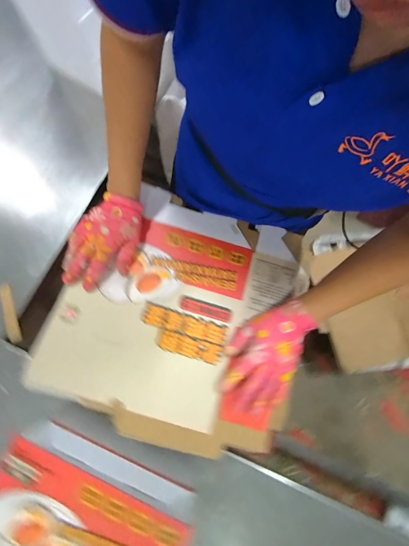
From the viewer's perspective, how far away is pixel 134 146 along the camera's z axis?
0.395 metres

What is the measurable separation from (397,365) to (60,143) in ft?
4.502

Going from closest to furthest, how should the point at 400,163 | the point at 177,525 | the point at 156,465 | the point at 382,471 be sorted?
the point at 400,163 < the point at 177,525 < the point at 156,465 < the point at 382,471

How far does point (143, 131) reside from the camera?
390 mm

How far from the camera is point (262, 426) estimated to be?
37.7 cm

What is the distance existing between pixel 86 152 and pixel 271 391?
63.8cm

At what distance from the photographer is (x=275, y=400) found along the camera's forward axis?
0.383 m

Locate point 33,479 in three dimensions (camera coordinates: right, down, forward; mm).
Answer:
(-238, 287, 359)

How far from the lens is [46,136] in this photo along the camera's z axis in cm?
60.2

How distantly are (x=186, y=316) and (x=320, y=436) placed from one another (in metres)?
1.123

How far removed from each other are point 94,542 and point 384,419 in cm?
133.9

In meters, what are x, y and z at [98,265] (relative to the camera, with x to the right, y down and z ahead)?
(-0.166, -0.013, 0.406)

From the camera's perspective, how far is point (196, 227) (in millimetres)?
471

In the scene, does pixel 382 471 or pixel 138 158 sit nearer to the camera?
pixel 138 158

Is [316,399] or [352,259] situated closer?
[352,259]

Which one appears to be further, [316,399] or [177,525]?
[316,399]

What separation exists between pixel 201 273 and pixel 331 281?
20.3cm

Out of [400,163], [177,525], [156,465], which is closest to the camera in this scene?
[400,163]

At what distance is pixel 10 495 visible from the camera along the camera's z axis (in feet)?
1.140

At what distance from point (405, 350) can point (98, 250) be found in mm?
1181

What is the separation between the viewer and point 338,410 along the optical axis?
1.204m

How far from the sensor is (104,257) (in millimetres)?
403

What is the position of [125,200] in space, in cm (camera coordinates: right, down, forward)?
(-12.6, -11.5, 41.1)
